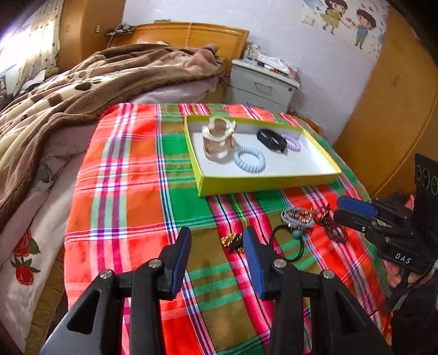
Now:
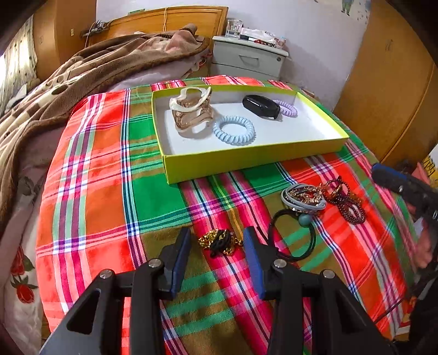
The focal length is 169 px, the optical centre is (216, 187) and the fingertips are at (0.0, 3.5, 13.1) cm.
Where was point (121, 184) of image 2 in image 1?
[159, 191]
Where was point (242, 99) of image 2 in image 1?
[257, 132]
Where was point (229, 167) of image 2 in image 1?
[245, 189]
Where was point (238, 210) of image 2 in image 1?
[249, 221]
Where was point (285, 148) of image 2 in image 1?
[288, 179]
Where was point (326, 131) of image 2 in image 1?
[322, 166]
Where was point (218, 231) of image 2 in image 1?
[236, 234]
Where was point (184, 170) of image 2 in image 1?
[212, 187]
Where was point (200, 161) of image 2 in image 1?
[224, 182]
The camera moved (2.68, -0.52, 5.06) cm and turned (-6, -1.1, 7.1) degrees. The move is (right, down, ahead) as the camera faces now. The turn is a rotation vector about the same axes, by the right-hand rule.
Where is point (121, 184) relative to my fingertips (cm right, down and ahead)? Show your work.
In image 1: (159, 191)
Lens distortion: too large to triangulate
Estimated depth ≈ 14.2 cm
Right of the camera ≈ -9.0 cm
Down from the camera ≈ -0.3 cm
From the fingertips = (right, down, depth) - fingertips = (-9.0, -0.3, 14.2) - (0.0, 3.5, 13.1) = (-9.0, -3.8, 1.1) cm
Would closing now pinch that exact spot? no
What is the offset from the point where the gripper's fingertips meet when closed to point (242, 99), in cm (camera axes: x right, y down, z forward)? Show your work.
In image 1: (257, 132)
Lens distortion: too large to triangulate
Estimated depth ≈ 24.6 cm
Right of the camera ≈ 4.3 cm
Down from the camera ≈ -14.4 cm
From the fingertips = (right, down, depth) - fingertips = (4.3, -14.4, 24.6) - (0.0, 3.5, 13.1) = (4.3, -17.9, 11.5) cm
Would closing now pinch that exact spot? no
